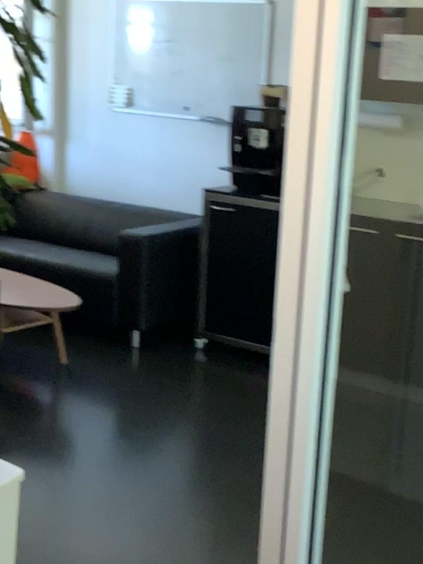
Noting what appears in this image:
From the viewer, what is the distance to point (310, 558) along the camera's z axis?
6.53 feet

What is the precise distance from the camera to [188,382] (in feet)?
15.8

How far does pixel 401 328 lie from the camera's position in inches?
181

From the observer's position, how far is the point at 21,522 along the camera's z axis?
332 centimetres

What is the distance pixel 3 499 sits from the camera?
2.91 meters

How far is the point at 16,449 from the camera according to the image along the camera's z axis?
394 cm

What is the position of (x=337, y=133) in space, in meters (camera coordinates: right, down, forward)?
(0.23, -0.27, 1.72)

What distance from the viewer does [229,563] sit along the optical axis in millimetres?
3055

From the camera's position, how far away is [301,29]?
5.58 feet

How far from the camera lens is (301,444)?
6.13 feet
